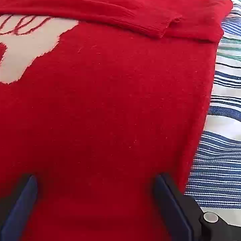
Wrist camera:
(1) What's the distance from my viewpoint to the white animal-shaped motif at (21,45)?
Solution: about 6.0 inches
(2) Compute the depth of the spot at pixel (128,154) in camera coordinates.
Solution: about 4.1 inches
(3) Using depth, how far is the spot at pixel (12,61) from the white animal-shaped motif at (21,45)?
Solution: about 0.9 inches
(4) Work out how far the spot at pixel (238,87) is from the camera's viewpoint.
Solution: about 5.5 inches
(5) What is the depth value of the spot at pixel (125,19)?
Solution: about 6.8 inches
